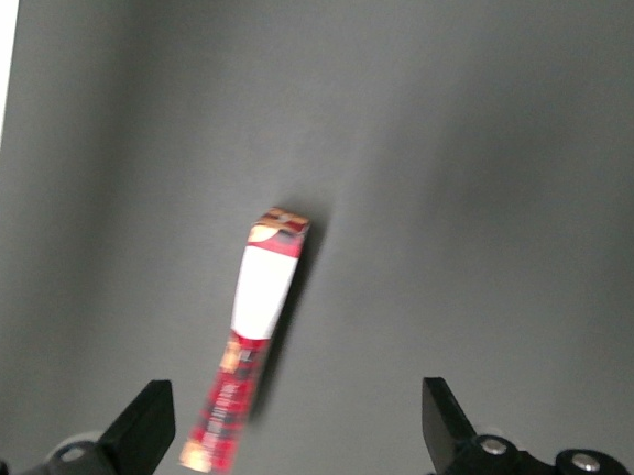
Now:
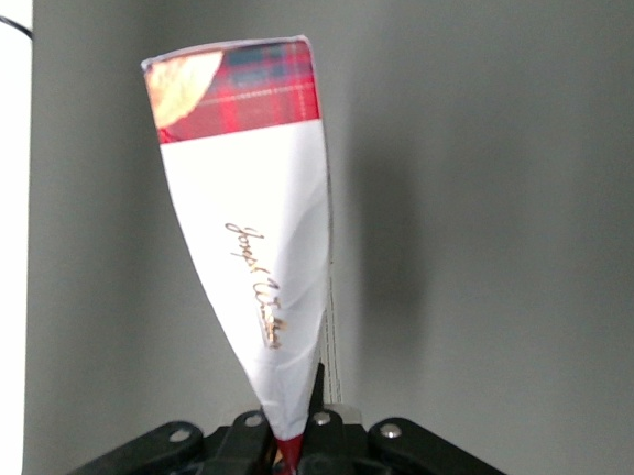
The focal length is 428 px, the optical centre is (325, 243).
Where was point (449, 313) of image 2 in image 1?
[392, 338]
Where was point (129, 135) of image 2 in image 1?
[105, 113]
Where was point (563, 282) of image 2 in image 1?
[505, 326]
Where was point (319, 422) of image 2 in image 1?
on the gripper
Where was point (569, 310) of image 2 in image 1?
[507, 354]
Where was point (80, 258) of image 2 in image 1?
[44, 226]
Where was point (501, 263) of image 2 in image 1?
[449, 299]
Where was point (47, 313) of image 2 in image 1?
[5, 273]
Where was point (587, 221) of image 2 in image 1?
[539, 273]
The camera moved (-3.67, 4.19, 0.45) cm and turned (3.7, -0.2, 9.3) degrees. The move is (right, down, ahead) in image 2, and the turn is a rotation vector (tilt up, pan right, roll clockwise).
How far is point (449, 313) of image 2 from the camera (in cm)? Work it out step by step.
Same point in image 1: (392, 338)
Lens distortion: small
Corrected for the turn = (392, 338) rotated by (-3.7, 0.2, -9.3) degrees = (412, 355)
Disparity in y = 355 - 313 = 42 px
Pixels from centre = 355 - 243 = 112 px
Depth = (focal length * move down - pixels from centre * move ahead) / disparity = (428 * 4.19 - 112 * 0.45) / 42 = (1793.32 - 50.4) / 42 = 1742.92 / 42 = 41.5 cm
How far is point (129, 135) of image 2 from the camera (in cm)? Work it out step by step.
Same point in image 1: (105, 113)
Lens distortion: small
Corrected for the turn = (105, 113) rotated by (-3.7, 0.2, -9.3) degrees = (94, 179)
Disparity in y = 179 - 135 = 44 px
Pixels from centre = 179 - 243 = -64 px
Depth = (focal length * move down - pixels from centre * move ahead) / disparity = (428 * 4.19 - (-64) * 0.45) / 44 = (1793.32 - (-28.8)) / 44 = 1822.12 / 44 = 41.4 cm
